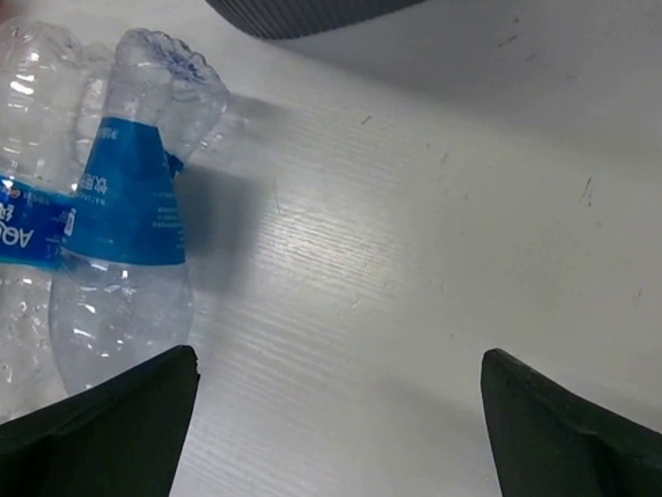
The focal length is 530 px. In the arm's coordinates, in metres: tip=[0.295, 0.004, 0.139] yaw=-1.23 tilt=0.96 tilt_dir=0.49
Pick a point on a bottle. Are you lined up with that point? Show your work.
Bottle: pixel (121, 295)
Spot straight below the gripper: (397, 346)
Offset right in the picture ≈ -0.129 m
Offset up in the picture ≈ 0.023 m
Picture right, in the arm's axes = (cos(yaw), sin(yaw)) = (cos(-1.23), sin(-1.23)) = (0.334, -0.942)
Picture up, in the arm's axes = (-sin(yaw), cos(yaw)) = (0.942, 0.334)
Move = offset right × picture right + offset up × picture up = -0.129 × (0.334, -0.942) + 0.023 × (0.942, 0.334) = (-0.021, 0.129) m
New position = tip + move = (0.295, 0.004) + (-0.021, 0.129) = (0.274, 0.133) m
Distance to move = √((-0.021)² + 0.129²) = 0.131 m
Lined up (within 0.02 m)? 0.131 ≥ 0.02, so no
